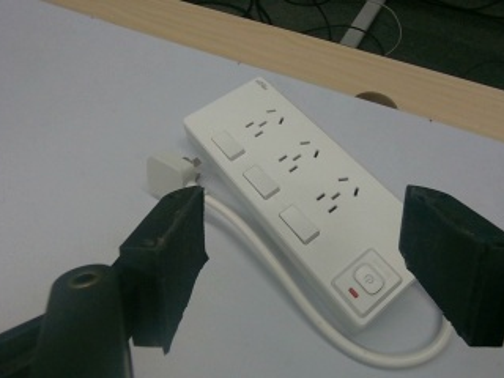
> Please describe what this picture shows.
A white power strip with its cord and plug lies on a pale tabletop between the dark jaws of a gripper, with cables visible on the floor beyond the table edge.
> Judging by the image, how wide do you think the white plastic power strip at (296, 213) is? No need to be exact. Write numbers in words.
nine centimetres
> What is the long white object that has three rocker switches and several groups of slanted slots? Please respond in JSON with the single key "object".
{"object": "power strip"}
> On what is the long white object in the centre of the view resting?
On a pale tabletop.
